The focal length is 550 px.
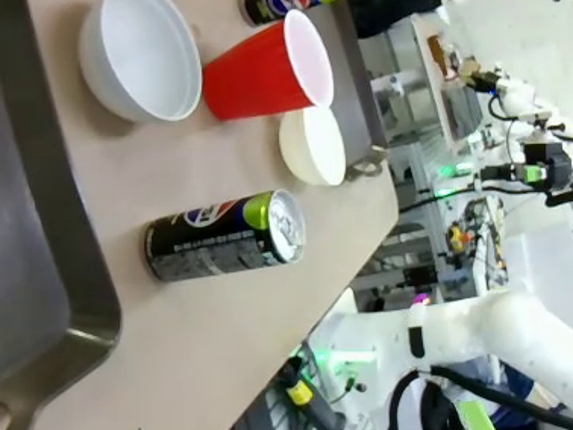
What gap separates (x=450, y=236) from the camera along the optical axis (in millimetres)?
3418

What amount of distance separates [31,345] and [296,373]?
652mm

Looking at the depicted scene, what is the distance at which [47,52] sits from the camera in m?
0.37

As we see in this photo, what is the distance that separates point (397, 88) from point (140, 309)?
2.73 m

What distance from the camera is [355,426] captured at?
1154mm

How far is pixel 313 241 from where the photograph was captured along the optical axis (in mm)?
743

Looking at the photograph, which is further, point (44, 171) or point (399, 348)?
point (399, 348)

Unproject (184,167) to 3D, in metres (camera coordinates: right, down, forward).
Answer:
(-0.096, -0.045, 0.511)

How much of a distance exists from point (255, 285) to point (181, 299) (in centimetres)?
13.3

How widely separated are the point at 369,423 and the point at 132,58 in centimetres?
107.7

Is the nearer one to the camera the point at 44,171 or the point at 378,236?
the point at 44,171

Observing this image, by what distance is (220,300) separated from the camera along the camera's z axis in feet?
1.73

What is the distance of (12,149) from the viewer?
1.075 feet

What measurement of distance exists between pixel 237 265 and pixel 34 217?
0.15 metres

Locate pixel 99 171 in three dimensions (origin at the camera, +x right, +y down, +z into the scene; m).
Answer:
(-0.144, -0.034, 0.407)

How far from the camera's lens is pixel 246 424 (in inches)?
30.53

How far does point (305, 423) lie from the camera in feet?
3.18

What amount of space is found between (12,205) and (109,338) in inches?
4.25

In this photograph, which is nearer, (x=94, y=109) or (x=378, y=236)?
(x=94, y=109)

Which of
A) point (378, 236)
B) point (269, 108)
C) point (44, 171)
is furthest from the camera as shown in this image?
point (378, 236)

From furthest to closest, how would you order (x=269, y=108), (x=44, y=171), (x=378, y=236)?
(x=378, y=236)
(x=269, y=108)
(x=44, y=171)

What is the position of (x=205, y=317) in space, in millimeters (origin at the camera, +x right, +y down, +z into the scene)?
(-75, 95, 500)

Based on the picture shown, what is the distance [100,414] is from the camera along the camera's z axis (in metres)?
0.36
